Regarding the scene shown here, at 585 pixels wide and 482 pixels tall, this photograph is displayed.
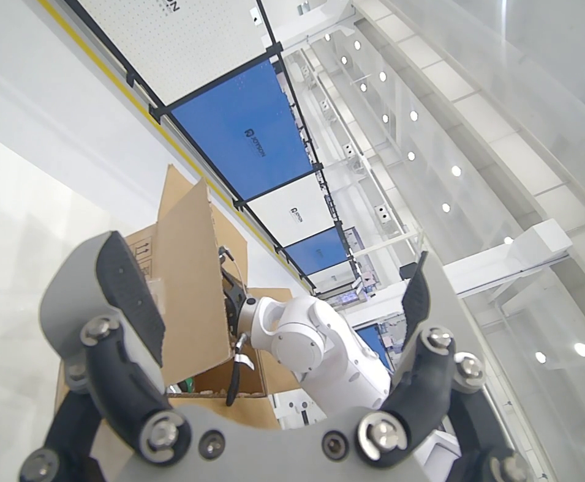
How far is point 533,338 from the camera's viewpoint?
5799mm

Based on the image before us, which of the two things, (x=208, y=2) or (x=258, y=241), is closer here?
(x=208, y=2)

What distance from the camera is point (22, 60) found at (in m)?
1.25

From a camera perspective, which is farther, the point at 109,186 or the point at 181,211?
the point at 109,186

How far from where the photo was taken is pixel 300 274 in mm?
5696

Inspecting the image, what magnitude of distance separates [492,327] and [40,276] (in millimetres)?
7629

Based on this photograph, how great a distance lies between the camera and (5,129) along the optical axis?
1058 millimetres

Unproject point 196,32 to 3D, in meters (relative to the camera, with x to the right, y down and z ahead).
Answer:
(-0.664, -1.455, 1.944)

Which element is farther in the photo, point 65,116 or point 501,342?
point 501,342

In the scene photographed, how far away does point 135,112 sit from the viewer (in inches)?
82.24

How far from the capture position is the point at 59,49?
59.62 inches

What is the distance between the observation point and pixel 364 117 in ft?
25.16

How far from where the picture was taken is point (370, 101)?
767.0cm

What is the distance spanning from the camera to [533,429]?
557.2cm

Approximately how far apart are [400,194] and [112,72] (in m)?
6.57

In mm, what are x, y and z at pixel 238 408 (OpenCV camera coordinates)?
(-80, 252, 431)

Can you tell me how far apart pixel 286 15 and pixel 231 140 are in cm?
590.8

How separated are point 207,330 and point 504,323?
763.8 centimetres

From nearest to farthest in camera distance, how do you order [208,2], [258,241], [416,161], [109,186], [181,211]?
[181,211] < [109,186] < [208,2] < [258,241] < [416,161]

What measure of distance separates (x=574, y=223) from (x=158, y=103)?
6084 mm

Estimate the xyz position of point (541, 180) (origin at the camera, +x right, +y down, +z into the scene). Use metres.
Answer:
(4.091, -0.988, 4.833)

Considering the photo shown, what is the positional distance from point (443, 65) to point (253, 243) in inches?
205.87

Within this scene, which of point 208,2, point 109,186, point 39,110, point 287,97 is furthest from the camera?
point 287,97
